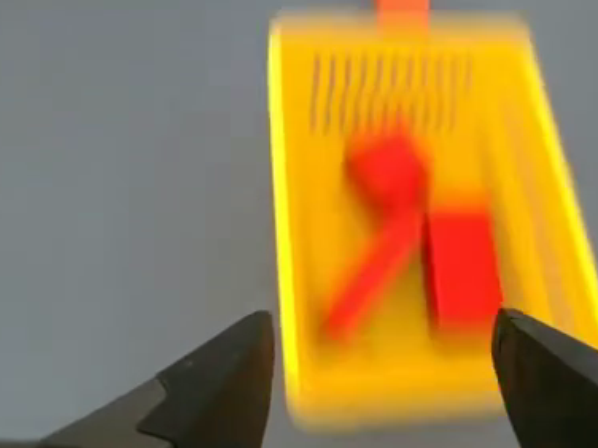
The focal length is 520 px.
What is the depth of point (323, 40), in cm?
21.2
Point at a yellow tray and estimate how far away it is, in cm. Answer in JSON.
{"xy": [444, 75], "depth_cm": 23.2}
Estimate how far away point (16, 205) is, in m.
0.237
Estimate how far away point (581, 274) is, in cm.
19.0
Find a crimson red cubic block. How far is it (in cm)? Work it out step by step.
Position in the image: (462, 262)
Edges: (455, 207), (467, 326)
Apparent span = √((467 − 455)² + (326 − 207)²) = 120 px
Physical span ≈ 5.4 cm
Distance = focal length × physical span / apparent span = 520 × 5.4 / 120 = 23.4 cm
